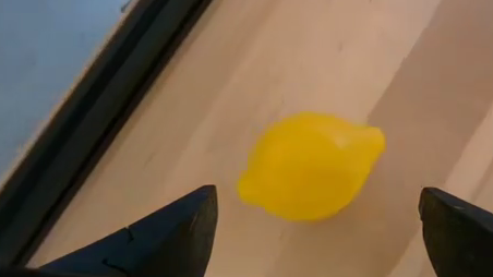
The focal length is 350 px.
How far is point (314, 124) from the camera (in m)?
0.14
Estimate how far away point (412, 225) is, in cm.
16.4
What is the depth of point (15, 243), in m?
0.16
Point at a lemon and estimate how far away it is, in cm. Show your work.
Position in the image: (310, 165)
Opposite edges: (286, 219), (333, 116)
Apparent span = √((333 − 286)² + (219 − 116)²) = 113 px
True span ≈ 4.5 cm
Distance from the camera = focal length × true span ÷ apparent span = 350 × 4.5 ÷ 113 = 13.9 cm
